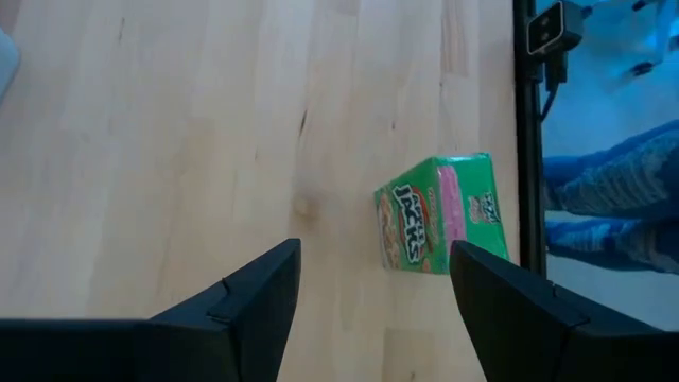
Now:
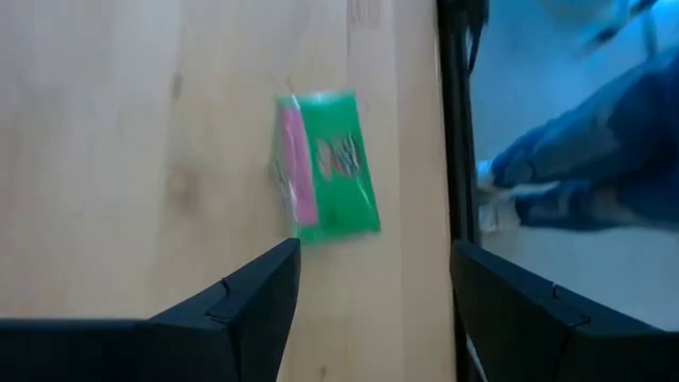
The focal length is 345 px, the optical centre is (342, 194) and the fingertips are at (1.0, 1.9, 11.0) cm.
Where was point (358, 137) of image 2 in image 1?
[494, 193]
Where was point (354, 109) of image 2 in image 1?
[489, 170]
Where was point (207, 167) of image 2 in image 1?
[324, 194]
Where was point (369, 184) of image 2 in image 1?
[502, 231]
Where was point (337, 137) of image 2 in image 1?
[481, 191]
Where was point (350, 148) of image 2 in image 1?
[489, 200]
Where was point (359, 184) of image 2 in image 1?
[496, 229]
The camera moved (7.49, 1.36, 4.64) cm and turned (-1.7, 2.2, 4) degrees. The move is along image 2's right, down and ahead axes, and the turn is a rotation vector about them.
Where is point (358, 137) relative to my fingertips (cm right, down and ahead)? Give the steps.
Match in image 1: (494, 193)
Lens distortion: small
Corrected for the turn = (494, 193) rotated by (1.7, -2.2, -4) degrees = (478, 173)
Shift in x = 478 − 358 = 120 px
Pixels from centre = 478 − 342 = 136 px
Depth = (focal length × move right − pixels from centre × move ahead) / shift = (345 × 7.49 − 136 × 4.64) / 120 = (2584.05 − 631.04) / 120 = 1953.01 / 120 = 16.3 cm
Right of the camera = (x − centre x) × depth / focal length = (358 − 342) × 16.3 / 345 = 0.8 cm
Down from the camera = (y − centre y) × depth / focal length = (137 − 194) × 16.3 / 345 = -2.7 cm
From the fingertips = (right, down, depth) − fingertips = (0.8, -2.7, 16.3) − (1.0, 1.9, 11.0) = (-0.2, -4.6, 5.3) cm
Would the fingertips close on that exact spot? no
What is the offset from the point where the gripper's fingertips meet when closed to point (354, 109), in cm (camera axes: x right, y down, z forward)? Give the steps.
Match in image 1: (489, 170)
Lens distortion: small
Corrected for the turn = (489, 170) rotated by (1.7, -2.2, -4) degrees = (472, 151)
Shift in x = 472 − 354 = 118 px
Pixels from centre = 472 − 342 = 130 px
Depth = (focal length × move right − pixels from centre × move ahead) / shift = (345 × 7.49 − 130 × 4.64) / 118 = (2584.05 − 603.2) / 118 = 1980.85 / 118 = 16.8 cm
Right of the camera = (x − centre x) × depth / focal length = (354 − 342) × 16.8 / 345 = 0.6 cm
Down from the camera = (y − centre y) × depth / focal length = (109 − 194) × 16.8 / 345 = -4.1 cm
From the fingertips = (right, down, depth) − fingertips = (0.6, -4.1, 16.8) − (1.0, 1.9, 11.0) = (-0.4, -6.0, 5.8) cm
Would the fingertips close on that exact spot? no
